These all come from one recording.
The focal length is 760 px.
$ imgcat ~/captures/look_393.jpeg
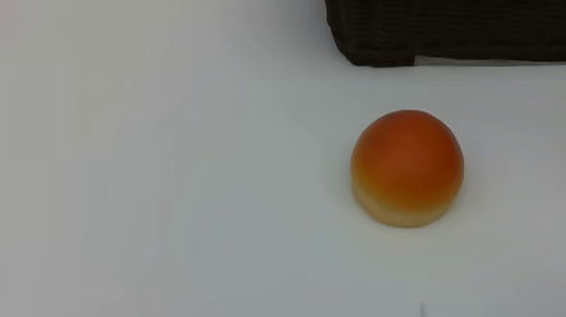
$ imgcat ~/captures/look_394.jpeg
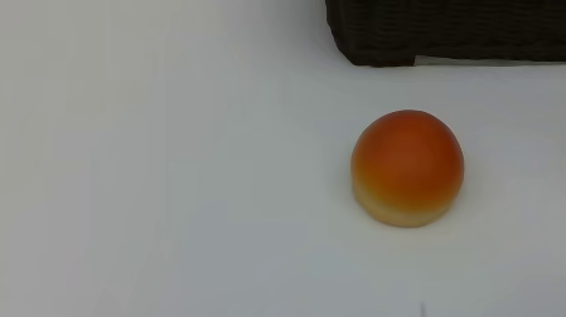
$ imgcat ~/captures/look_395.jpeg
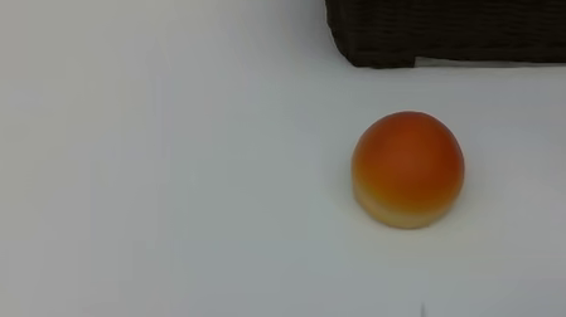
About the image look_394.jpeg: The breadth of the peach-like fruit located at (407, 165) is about 6.4 cm.
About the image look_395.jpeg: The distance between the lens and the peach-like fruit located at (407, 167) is 42.4 cm.
